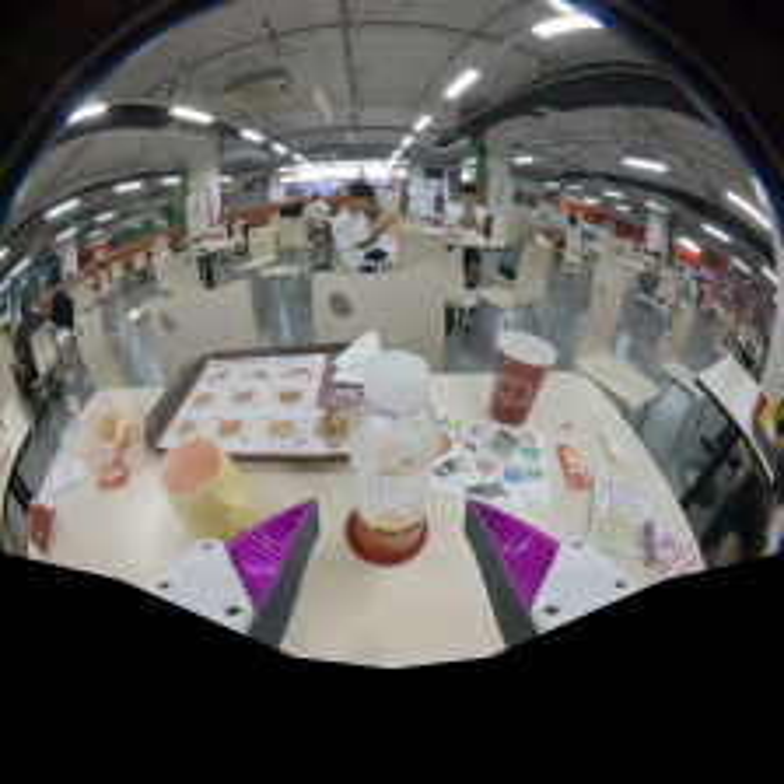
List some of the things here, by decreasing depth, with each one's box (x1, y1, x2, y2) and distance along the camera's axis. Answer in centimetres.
beige chair: [234, 224, 276, 273]; 296.5 cm
beige chair: [476, 242, 550, 332]; 172.2 cm
beige chair: [168, 252, 203, 298]; 168.9 cm
beige chair: [402, 228, 469, 315]; 158.2 cm
beige chair: [574, 256, 658, 413]; 128.3 cm
beige chair: [312, 266, 444, 374]; 77.7 cm
beige chair: [150, 280, 262, 382]; 68.8 cm
white crumpled napkin: [332, 332, 382, 385]; 54.3 cm
paper sheet with stickers: [158, 354, 346, 455]; 46.6 cm
brown serving tray: [144, 343, 360, 462]; 42.9 cm
paper sheet with stickers: [434, 413, 550, 511]; 38.1 cm
red paper cup: [490, 332, 556, 427]; 37.4 cm
red sauce packet: [556, 444, 592, 490]; 36.0 cm
red round coaster: [346, 511, 427, 567]; 28.9 cm
yellow mug: [161, 441, 262, 542]; 24.1 cm
clear plastic bottle: [350, 350, 441, 556]; 18.8 cm

